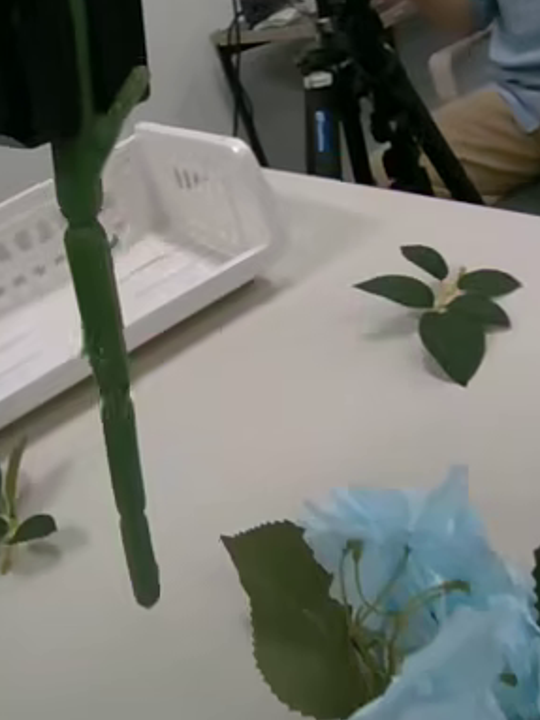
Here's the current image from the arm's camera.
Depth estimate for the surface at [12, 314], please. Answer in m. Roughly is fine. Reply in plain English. Relative to the camera, the surface at [12, 314] sits at a depth of 0.82 m.
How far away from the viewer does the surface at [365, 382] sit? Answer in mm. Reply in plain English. The camera sees the surface at [365, 382] at a depth of 506 mm.
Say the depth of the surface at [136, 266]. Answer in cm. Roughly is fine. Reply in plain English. In this image, the depth of the surface at [136, 266] is roughly 82 cm.
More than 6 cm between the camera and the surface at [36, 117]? yes
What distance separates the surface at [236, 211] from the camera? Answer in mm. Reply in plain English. The surface at [236, 211] lies at roughly 699 mm from the camera.
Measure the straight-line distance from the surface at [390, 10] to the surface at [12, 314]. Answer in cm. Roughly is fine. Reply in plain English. Measured point to point, the surface at [390, 10] and the surface at [12, 314] are 125 cm apart.
